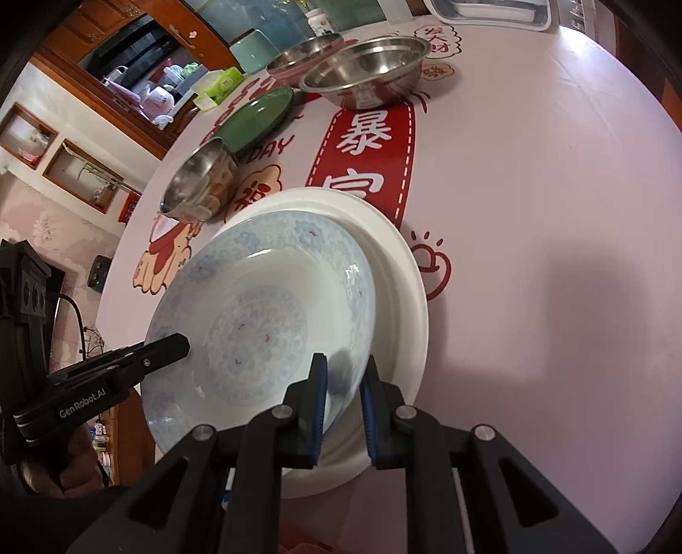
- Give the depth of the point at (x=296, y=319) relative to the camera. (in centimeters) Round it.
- 16 centimeters
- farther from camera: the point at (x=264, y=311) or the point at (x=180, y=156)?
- the point at (x=180, y=156)
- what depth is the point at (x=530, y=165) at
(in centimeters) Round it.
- 14 centimeters
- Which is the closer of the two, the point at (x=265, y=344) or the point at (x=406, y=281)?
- the point at (x=406, y=281)
